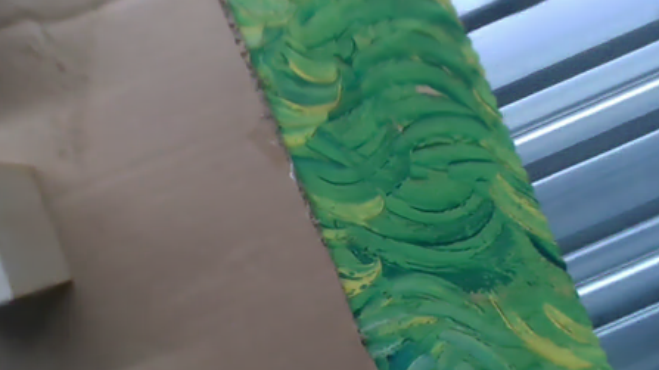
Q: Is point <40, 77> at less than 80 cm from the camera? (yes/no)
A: yes
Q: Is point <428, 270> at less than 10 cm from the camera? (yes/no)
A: no
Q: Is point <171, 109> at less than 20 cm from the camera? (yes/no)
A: no
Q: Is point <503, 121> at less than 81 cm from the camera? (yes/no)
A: yes
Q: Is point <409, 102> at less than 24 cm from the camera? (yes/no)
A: no
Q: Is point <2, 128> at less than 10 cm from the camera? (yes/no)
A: no
